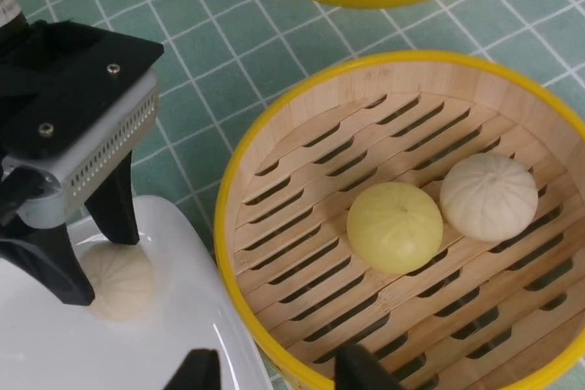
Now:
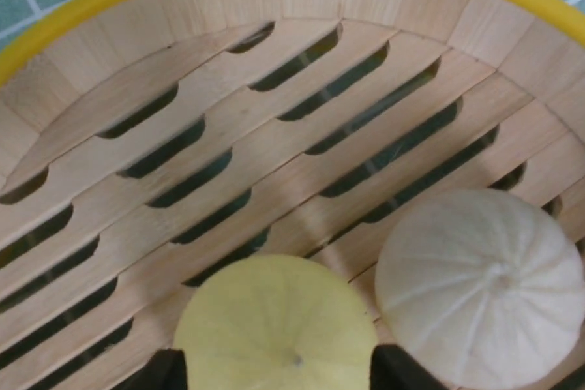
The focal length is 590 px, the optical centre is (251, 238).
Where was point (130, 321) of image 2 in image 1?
[319, 226]
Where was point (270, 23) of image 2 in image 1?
[385, 95]
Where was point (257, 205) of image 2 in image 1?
[380, 174]
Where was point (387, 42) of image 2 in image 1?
[443, 102]
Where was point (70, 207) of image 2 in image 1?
[289, 176]
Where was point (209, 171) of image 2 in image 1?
[356, 160]
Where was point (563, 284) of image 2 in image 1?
[522, 182]
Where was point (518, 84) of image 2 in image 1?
[506, 115]
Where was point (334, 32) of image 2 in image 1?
[417, 98]
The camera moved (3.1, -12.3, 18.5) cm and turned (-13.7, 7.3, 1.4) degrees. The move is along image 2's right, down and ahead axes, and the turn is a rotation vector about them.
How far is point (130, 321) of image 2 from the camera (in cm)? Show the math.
Same point in image 1: (319, 226)
Lens distortion: small
Without the rotation = (319, 226) rotated by (13.7, -7.3, -1.4) degrees = (242, 81)
Parallax in y = 81 - 321 = -240 px
Pixels from centre = 81 - 238 = -157 px
Depth = (focal length * move down - pixels from centre * move ahead) / parallax = (590 * (-12.3) - (-157) * 18.5) / (-240) = (-7257 - (-2904.5)) / (-240) = -4352.5 / (-240) = 18.1 cm
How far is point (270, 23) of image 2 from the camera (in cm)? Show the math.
Same point in image 1: (385, 95)
Lens distortion: small
Without the rotation = (385, 95) rotated by (13.7, -7.3, -1.4) degrees = (311, -65)
Parallax in y = -65 - 23 = -88 px
Pixels from centre = -65 - 238 = -303 px
Depth = (focal length * move down - pixels from centre * move ahead) / parallax = (590 * (-12.3) - (-303) * 18.5) / (-88) = (-7257 - (-5605.5)) / (-88) = -1651.5 / (-88) = 18.8 cm
